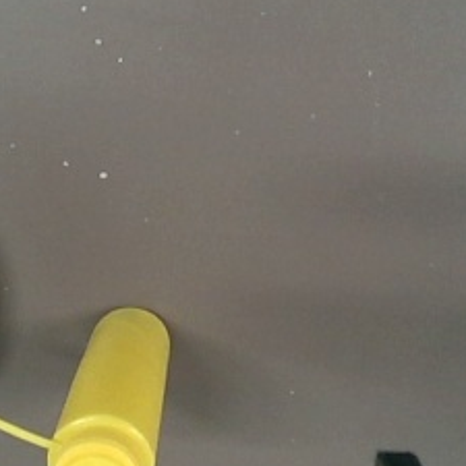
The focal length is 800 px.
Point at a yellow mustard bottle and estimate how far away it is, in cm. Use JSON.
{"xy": [104, 442], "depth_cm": 34.8}
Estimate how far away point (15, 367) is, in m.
0.50
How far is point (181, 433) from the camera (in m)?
0.50
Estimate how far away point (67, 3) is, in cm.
45.0
